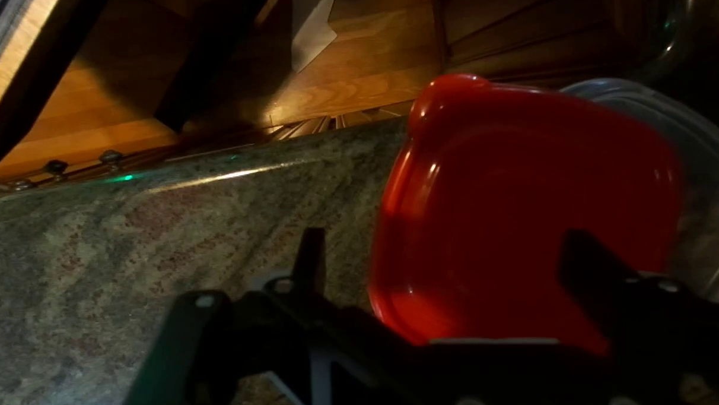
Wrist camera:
<question>How much distance separates the camera from the red lid located at (522, 187)? (Unit: cm) Just the number.</question>
<answer>24.0</answer>
<question>Find the depth of the spot at pixel (237, 218). (Unit: cm) Just the number.</question>
<answer>32.3</answer>
<question>How far do you reckon the red lid located at (522, 187) is from the spot at pixel (534, 183)? (Unit: cm) Just the number.</question>
<answer>0.7</answer>
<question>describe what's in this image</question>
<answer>A dim wrist-camera view looks down at a shiny red plastic lid or shallow container next to a clear one on a stone counter, with dark gripper fingers in front and a wood floor beyond the edge.</answer>
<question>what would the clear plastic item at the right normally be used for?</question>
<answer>It looks like a food container or its cover, normally used for storing food.</answer>
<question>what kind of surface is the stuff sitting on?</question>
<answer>It's a speckled, polished stone countertop, probably granite.</answer>
